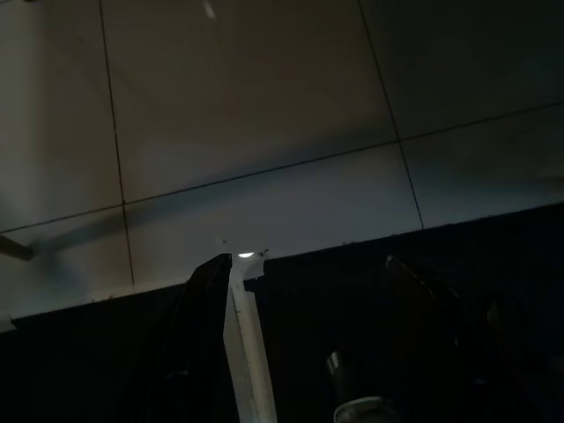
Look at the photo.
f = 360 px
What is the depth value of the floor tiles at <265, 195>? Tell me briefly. 588 mm.
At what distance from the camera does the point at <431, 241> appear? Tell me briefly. Maybe 545 mm.
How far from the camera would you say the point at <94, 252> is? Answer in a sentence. I'd say 598 mm.
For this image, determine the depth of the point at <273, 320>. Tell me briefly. 545 mm from the camera.
